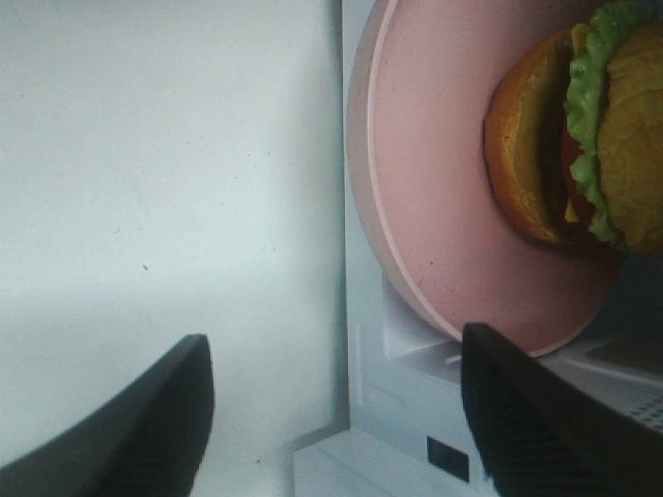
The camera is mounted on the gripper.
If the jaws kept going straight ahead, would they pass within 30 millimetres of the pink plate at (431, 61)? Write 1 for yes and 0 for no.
0
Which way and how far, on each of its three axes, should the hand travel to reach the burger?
107 millimetres to the right, then 32 millimetres up, then 123 millimetres forward
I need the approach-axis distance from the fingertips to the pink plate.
roughly 147 millimetres
